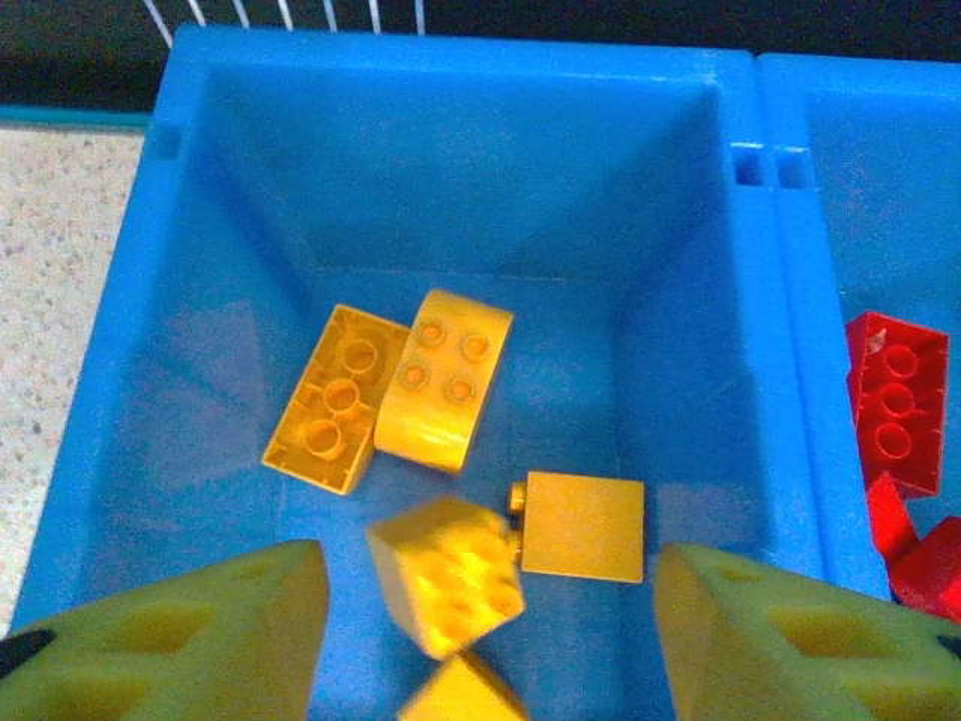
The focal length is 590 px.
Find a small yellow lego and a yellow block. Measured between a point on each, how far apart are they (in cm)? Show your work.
Small yellow lego: at (581, 521), depth ~ 18.8 cm
Yellow block: at (322, 443), depth ~ 20.5 cm
Difference across the image ~ 9.1 cm
Depth difference = 20.5 - 18.8 = 1.7 cm
Total distance = sqrt(difference across the image**2 + depth difference**2) = sqrt(9.1**2 + 1.7**2) = 9.3 cm
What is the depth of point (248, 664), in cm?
6.5
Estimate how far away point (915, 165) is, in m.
0.17
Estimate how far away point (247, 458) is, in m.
0.18
